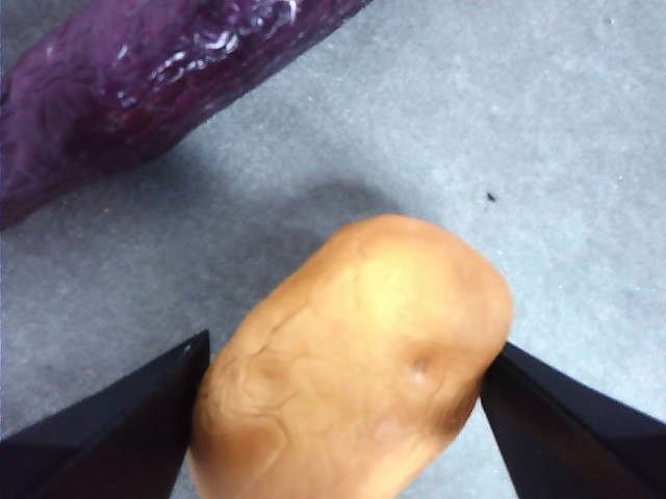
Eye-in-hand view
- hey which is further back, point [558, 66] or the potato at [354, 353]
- point [558, 66]
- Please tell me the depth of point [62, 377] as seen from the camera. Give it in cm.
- 14.7 cm
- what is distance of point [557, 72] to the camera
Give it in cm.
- 16.4 cm
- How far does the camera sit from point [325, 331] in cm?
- 10.0 cm
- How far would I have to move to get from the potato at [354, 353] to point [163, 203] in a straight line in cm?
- 8.5 cm
